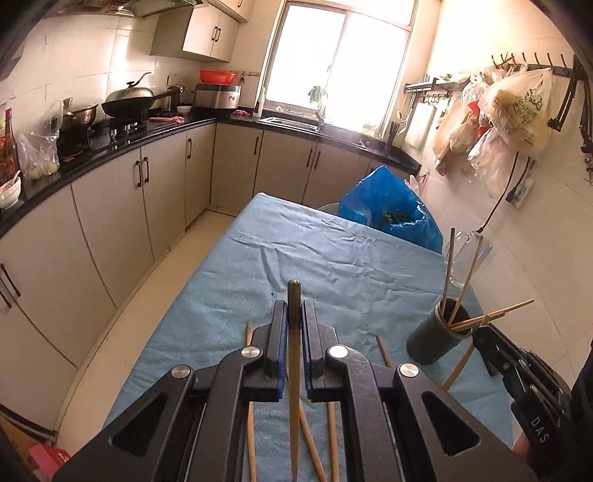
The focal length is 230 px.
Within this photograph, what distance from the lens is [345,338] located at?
1.091 feet

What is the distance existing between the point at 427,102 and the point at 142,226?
2.008 metres

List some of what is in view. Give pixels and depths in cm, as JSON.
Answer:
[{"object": "wooden chopstick", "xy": [294, 333], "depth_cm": 11.9}, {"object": "blue plastic bag", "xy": [389, 211], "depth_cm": 88.8}, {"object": "table", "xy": [222, 296], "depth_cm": 33.9}]

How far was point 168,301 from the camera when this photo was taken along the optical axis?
1061mm

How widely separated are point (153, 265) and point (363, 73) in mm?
2194

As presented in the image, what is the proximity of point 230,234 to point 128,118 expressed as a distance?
3.284ft

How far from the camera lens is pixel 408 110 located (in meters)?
1.358

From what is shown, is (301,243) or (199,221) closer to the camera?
(301,243)

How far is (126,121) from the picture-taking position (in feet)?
2.579

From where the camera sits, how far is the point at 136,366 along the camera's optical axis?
0.209 metres

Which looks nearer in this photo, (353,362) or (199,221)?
(353,362)

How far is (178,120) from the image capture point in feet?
3.404

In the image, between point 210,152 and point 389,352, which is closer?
point 389,352

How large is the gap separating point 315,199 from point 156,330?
4.781 ft

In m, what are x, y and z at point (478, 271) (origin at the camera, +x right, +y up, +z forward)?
(0.673, -0.084, 0.630)

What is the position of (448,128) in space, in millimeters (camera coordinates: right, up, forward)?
(797, 616, 855)

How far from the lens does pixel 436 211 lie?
1025mm

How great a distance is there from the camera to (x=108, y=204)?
673mm
